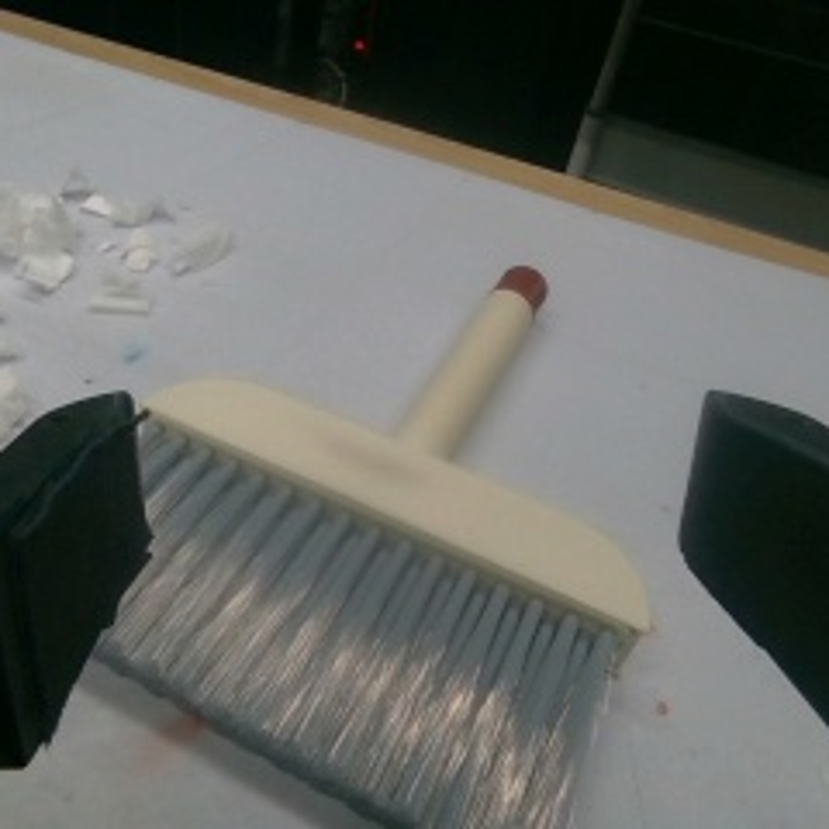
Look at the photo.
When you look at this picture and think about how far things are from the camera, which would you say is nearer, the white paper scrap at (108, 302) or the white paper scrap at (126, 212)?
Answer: The white paper scrap at (108, 302) is nearer.
